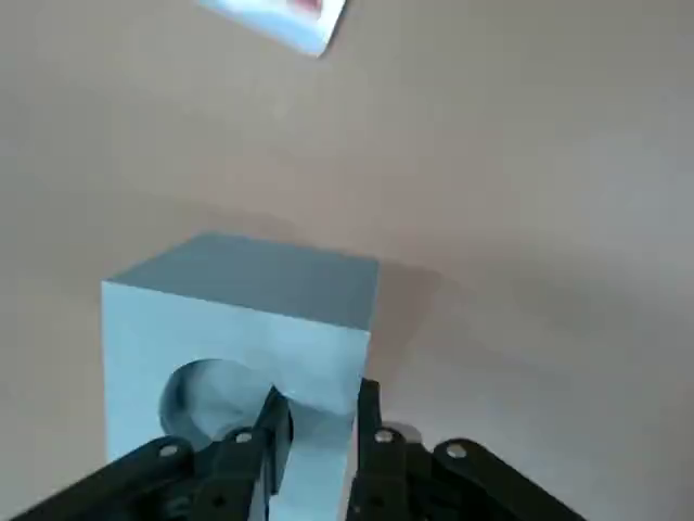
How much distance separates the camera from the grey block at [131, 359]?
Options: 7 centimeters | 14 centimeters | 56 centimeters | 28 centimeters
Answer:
14 centimeters
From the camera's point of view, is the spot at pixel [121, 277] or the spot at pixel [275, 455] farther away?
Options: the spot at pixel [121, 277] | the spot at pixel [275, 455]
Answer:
the spot at pixel [121, 277]
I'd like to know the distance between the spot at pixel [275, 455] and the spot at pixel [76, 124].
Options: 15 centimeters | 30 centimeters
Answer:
30 centimeters
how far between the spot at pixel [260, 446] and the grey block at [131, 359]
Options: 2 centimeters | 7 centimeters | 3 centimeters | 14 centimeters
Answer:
7 centimeters
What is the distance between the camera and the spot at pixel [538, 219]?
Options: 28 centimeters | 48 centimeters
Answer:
28 centimeters
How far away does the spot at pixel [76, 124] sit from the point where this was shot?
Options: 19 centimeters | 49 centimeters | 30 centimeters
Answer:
30 centimeters
